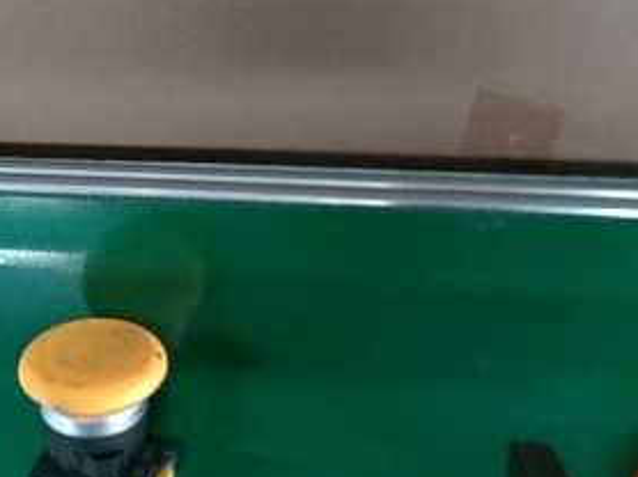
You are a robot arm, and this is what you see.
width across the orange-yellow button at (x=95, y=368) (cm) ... 3.9
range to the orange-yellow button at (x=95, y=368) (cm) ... 24.1
